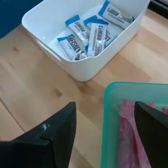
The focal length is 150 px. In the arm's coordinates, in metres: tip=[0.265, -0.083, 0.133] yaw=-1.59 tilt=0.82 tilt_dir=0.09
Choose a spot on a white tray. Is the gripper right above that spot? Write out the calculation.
White tray: pixel (86, 71)
Spot straight below the gripper: (112, 136)
Error right in the image ≈ -0.038 m
Error up in the image ≈ 0.096 m
Image right, in the arm's axes = (cos(yaw), sin(yaw)) = (cos(-1.59), sin(-1.59)) = (-0.019, -1.000)
Image up, in the arm's axes = (-sin(yaw), cos(yaw)) = (1.000, -0.019)
Move = error right · image right + error up · image up = -0.038 · (-0.019, -1.000) + 0.096 · (1.000, -0.019) = (0.097, 0.036) m
New position = tip + move = (0.265, -0.083) + (0.097, 0.036) = (0.362, -0.047) m
Distance to move = √(0.097² + 0.036²) = 0.103 m
Lined up (within 0.02 m)? 0.103 ≥ 0.02, so no
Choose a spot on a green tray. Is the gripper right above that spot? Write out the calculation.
Green tray: pixel (166, 92)
Spot straight below the gripper: (112, 136)
Error right in the image ≈ 0.078 m
Error up in the image ≈ 0.054 m
Image right, in the arm's axes = (cos(yaw), sin(yaw)) = (cos(-1.59), sin(-1.59)) = (-0.019, -1.000)
Image up, in the arm's axes = (-sin(yaw), cos(yaw)) = (1.000, -0.019)
Move = error right · image right + error up · image up = 0.078 · (-0.019, -1.000) + 0.054 · (1.000, -0.019) = (0.053, -0.079) m
New position = tip + move = (0.265, -0.083) + (0.053, -0.079) = (0.318, -0.162) m
Distance to move = √(0.053² + (-0.079)²) = 0.095 m
Lined up (within 0.02 m)? 0.095 ≥ 0.02, so no
